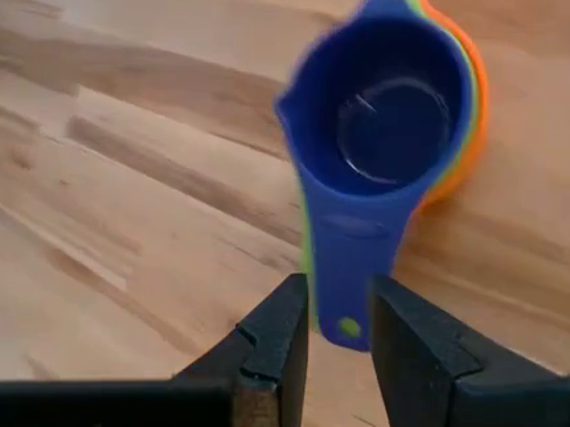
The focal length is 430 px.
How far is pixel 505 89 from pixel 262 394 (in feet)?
0.670

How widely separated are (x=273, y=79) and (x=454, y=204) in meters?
0.131

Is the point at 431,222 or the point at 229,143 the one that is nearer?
the point at 431,222

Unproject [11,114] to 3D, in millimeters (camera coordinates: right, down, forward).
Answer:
(-253, -92, 403)

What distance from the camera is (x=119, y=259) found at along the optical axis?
0.327 m

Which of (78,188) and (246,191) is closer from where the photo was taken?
(246,191)

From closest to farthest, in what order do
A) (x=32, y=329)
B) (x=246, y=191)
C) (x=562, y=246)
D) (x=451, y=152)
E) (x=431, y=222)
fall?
(x=451, y=152)
(x=562, y=246)
(x=431, y=222)
(x=246, y=191)
(x=32, y=329)

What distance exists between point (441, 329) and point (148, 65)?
304 mm

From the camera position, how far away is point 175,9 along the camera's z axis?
12.06 inches

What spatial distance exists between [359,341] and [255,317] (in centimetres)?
12.2

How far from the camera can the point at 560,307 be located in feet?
0.615

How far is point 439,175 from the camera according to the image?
6.27 inches

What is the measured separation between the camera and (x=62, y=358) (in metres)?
0.357

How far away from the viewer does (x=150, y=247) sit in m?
0.312

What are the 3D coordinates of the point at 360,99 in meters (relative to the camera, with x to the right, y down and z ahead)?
(0.038, -0.056, 0.213)

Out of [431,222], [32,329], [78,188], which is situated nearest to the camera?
[431,222]

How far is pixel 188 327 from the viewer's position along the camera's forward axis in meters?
0.293

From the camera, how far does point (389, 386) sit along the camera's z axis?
0.086 meters

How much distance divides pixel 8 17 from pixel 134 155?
222mm

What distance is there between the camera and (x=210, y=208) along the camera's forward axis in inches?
11.26

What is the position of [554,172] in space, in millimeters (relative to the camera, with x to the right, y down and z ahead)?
(123, -19, 190)

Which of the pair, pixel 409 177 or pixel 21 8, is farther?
pixel 21 8

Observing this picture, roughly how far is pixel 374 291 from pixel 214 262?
0.657ft
